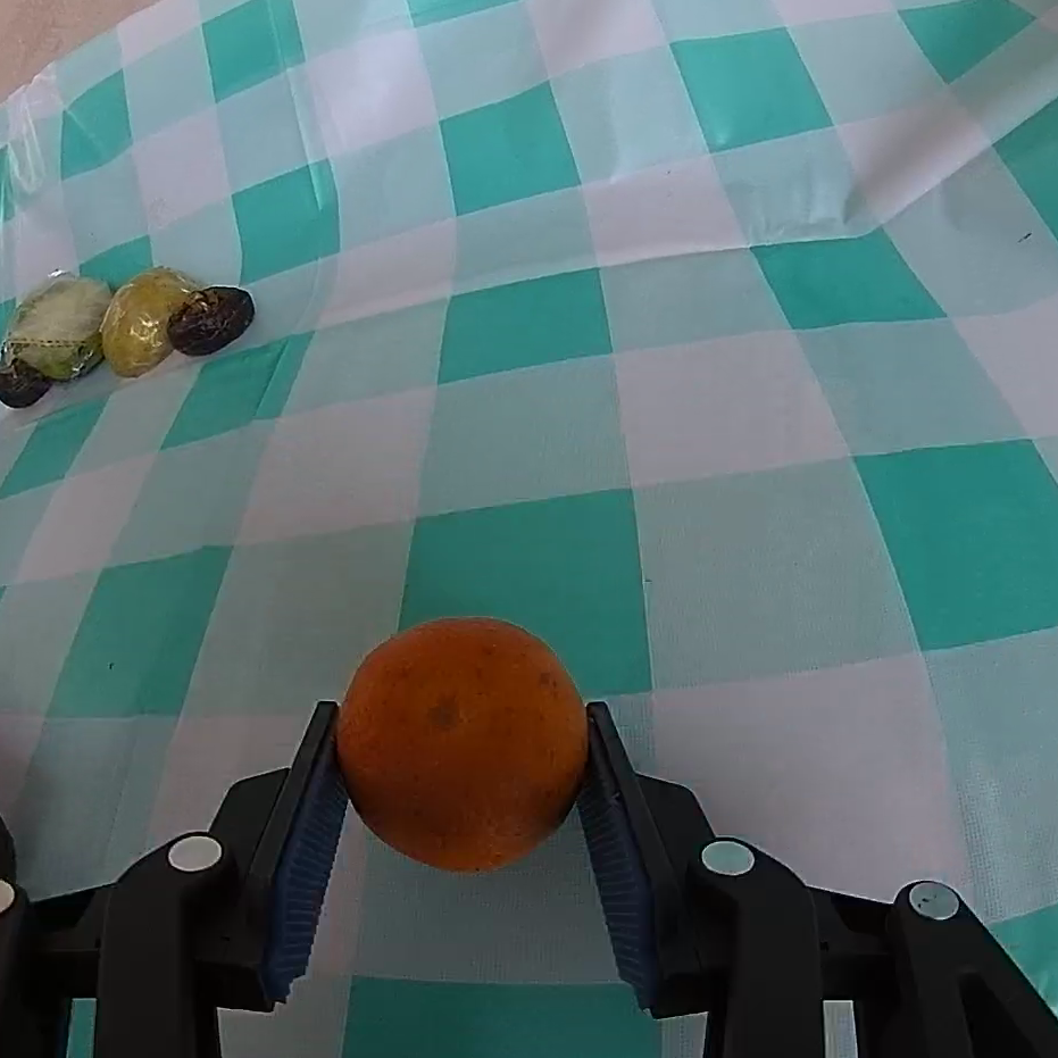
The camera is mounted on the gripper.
Query: What's the grasp width for the orange?
Result: 3.8 cm
Query: What distance separates the orange at (459, 723) from the dark brown round fruit at (219, 313)?
Result: 24.4 cm
Query: Need the closer of the orange and the dark brown round fruit at (219, 313) to the camera.
Result: The orange
